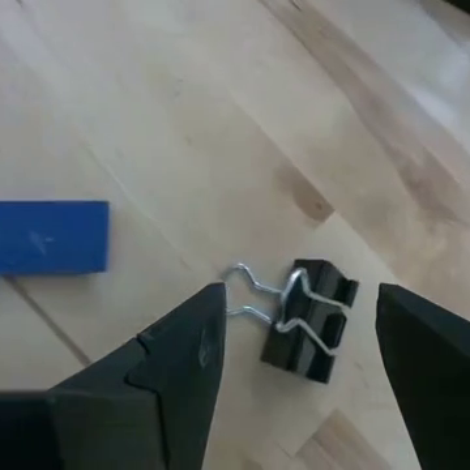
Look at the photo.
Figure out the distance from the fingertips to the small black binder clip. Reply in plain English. The fingertips are 1.7 cm from the small black binder clip.
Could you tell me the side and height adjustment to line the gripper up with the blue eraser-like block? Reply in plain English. It needs 7.9 cm to the left and 1.5 cm up.
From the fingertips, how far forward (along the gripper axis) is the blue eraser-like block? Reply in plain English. I'd say 0.9 cm.
